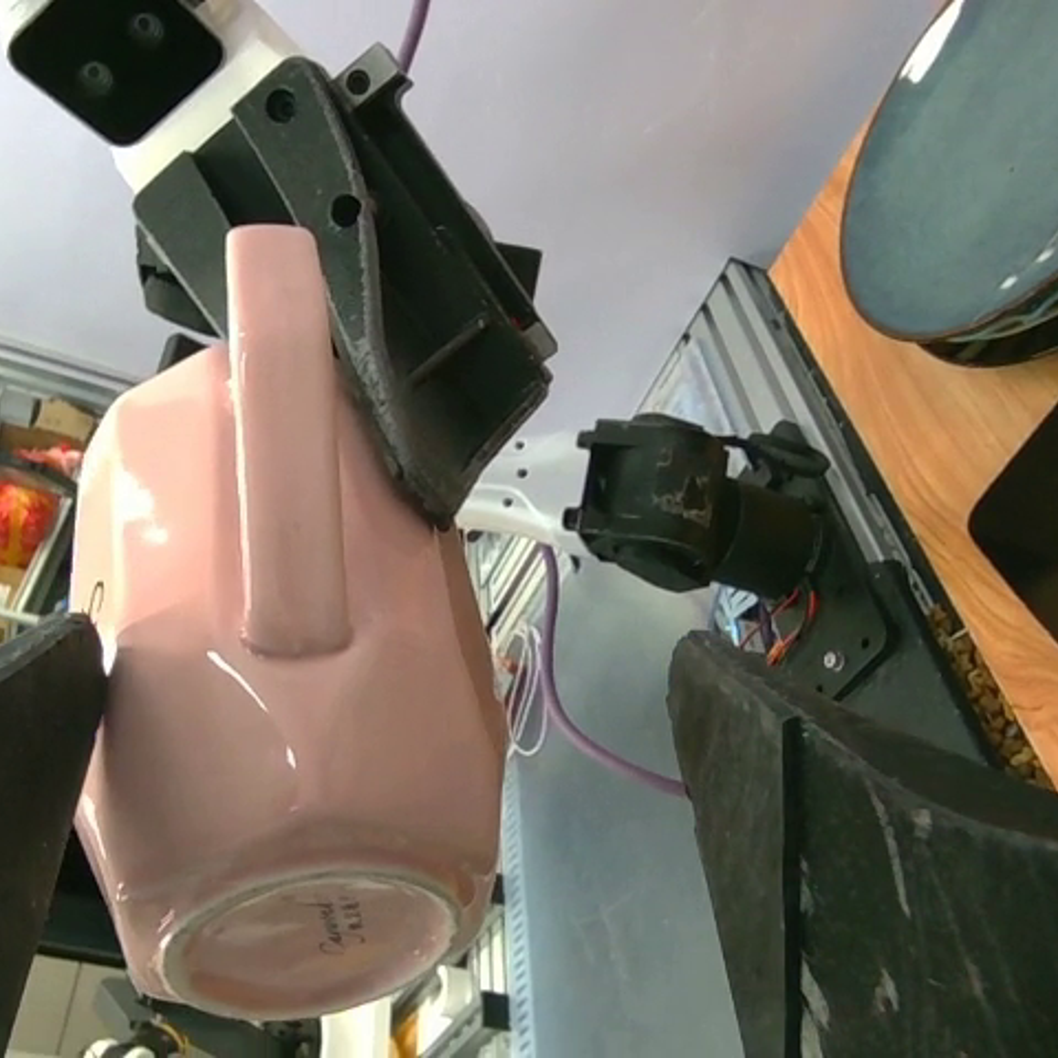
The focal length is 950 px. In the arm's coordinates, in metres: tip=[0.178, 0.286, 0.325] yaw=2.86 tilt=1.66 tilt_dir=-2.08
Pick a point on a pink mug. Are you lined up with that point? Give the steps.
Pink mug: at (285, 816)
Where the gripper would land, going straight down: (384, 638)
Offset right in the picture ~ -0.009 m
Offset up in the picture ~ -0.032 m
Picture right, in the arm's axes = (cos(yaw), sin(yaw)) = (cos(2.86), sin(2.86)) = (-0.961, 0.278)
Picture up, in the arm's axes = (-sin(yaw), cos(yaw)) = (-0.278, -0.961)
Move = offset right * picture right + offset up * picture up = -0.009 * (-0.961, 0.278) + (-0.032) * (-0.278, -0.961) = (0.018, 0.028) m
New position = tip + move = (0.178, 0.286) + (0.018, 0.028) = (0.196, 0.314) m
Length of the move = sqrt(0.018**2 + 0.028**2) = 0.033 m
Lined up (within 0.02 m)? 0.033 >= 0.02, so no
